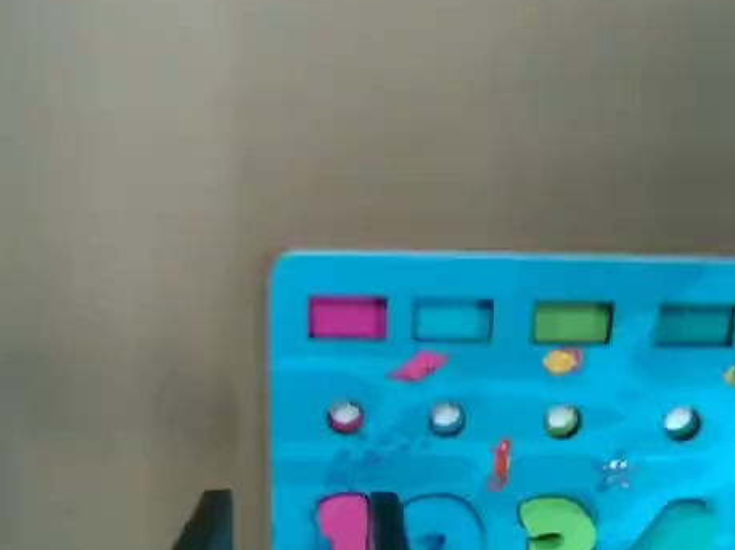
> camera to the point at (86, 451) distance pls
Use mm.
Close to 211 mm.
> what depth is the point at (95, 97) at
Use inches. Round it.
About 8 in.
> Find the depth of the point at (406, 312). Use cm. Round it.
Maybe 18 cm.
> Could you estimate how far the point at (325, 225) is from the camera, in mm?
I'd say 200 mm.
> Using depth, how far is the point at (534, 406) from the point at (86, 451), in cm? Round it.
~15 cm
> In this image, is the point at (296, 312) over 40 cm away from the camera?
no
